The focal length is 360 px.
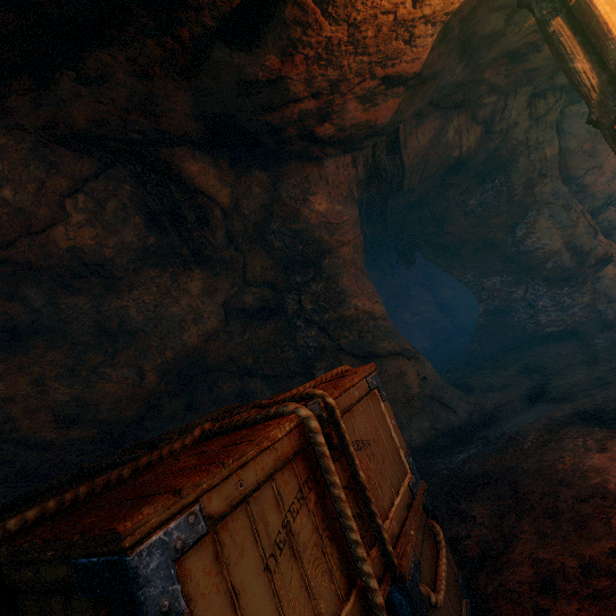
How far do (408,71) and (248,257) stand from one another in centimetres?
367

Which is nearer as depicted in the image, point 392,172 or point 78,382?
point 78,382

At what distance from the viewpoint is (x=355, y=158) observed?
6.42 metres

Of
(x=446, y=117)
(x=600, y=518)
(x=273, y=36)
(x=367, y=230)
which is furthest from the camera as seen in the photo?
(x=367, y=230)

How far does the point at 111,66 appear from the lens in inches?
131

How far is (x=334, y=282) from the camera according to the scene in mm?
6239

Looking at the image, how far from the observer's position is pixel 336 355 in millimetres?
6258

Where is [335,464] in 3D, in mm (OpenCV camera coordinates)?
(131, 757, 1831)

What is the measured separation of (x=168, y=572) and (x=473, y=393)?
6965mm

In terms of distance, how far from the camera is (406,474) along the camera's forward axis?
8.15 ft

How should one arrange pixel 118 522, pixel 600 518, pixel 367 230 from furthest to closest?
pixel 367 230 → pixel 600 518 → pixel 118 522

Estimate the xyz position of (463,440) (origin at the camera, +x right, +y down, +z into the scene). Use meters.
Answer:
(2.24, 1.91, 5.54)

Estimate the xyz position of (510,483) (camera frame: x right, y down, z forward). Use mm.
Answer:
(2038, 1759, 3891)

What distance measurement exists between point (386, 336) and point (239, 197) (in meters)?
3.40

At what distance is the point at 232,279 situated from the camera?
6.27 metres

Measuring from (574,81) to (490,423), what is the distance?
15.0 feet

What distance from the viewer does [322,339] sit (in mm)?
6270

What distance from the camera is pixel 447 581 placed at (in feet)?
8.10

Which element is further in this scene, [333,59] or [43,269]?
[43,269]

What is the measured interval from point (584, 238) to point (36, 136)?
35.1ft

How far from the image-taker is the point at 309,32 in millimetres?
3273

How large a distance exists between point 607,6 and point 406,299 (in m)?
14.5
